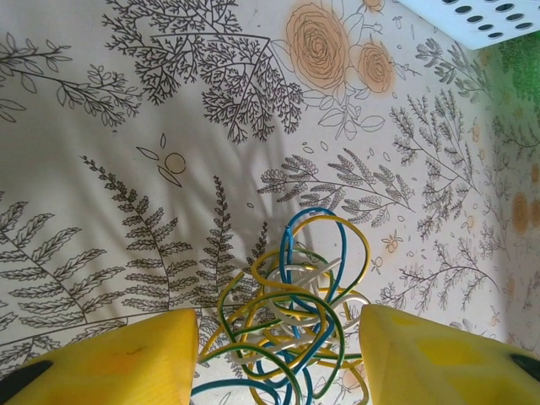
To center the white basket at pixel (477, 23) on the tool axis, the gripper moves 0.124 metres to the right and 0.084 metres up.
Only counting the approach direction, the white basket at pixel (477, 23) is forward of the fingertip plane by 0.160 metres.
